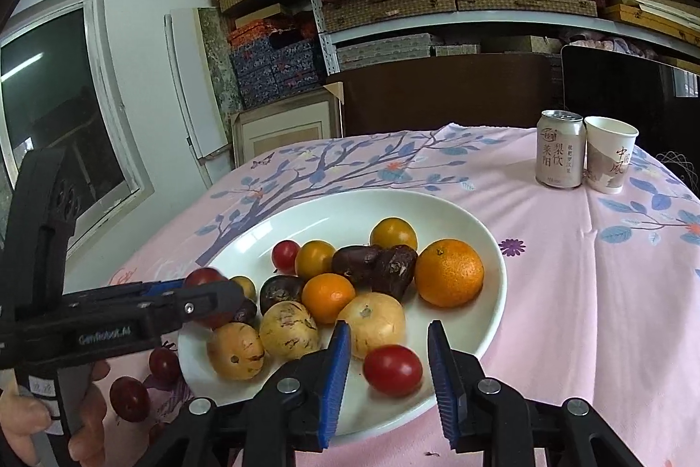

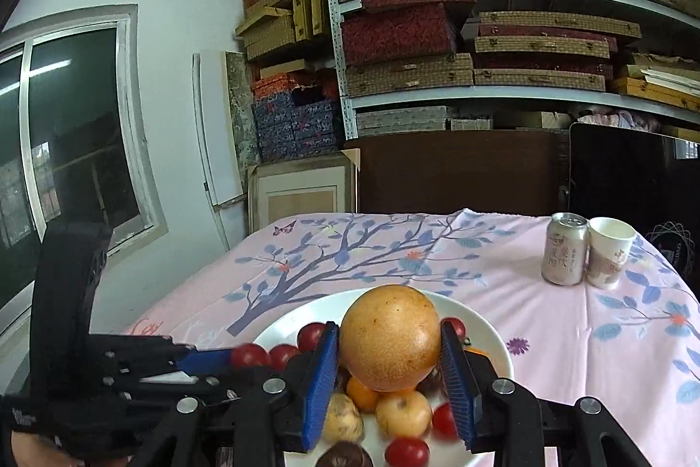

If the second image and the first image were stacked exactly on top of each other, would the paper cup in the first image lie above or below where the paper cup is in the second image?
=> above
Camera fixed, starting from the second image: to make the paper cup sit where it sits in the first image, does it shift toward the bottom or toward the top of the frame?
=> toward the top
